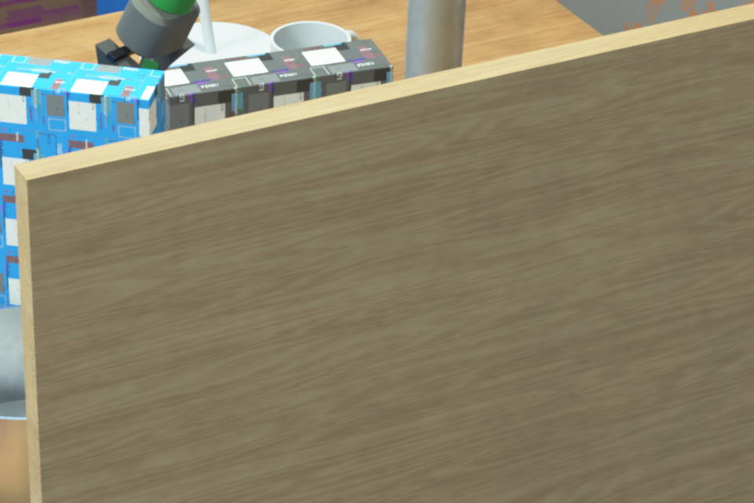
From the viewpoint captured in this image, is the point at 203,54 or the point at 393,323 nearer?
the point at 393,323

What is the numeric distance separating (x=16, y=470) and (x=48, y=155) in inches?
10.02

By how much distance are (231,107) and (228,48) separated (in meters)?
0.39

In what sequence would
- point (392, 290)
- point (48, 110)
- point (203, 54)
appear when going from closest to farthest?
point (392, 290) → point (48, 110) → point (203, 54)

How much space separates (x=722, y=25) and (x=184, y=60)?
1135 mm

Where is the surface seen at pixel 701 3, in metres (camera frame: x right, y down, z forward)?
(0.333, -0.254, 2.657)

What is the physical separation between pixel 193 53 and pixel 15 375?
65.0 centimetres

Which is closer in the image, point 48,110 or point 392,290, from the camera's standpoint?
point 392,290

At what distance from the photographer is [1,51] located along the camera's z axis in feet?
9.09

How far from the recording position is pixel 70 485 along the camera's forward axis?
5.214ft

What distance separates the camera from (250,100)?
7.799ft

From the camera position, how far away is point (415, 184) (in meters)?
1.61

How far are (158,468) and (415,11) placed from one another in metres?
0.52

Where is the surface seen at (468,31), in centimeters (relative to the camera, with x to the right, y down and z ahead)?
(10.0, -24.2, 284.5)

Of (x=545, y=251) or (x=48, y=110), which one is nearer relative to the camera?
(x=545, y=251)

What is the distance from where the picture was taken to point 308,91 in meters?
2.39

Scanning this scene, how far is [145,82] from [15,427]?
0.29 meters

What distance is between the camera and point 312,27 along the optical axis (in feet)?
8.70

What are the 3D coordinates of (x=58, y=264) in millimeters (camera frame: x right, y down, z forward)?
(-185, 8, 1508)

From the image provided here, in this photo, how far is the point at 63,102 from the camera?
205.7cm

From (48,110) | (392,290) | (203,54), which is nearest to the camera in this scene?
(392,290)

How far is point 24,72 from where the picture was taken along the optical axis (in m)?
2.08

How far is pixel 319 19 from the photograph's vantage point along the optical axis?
2860mm
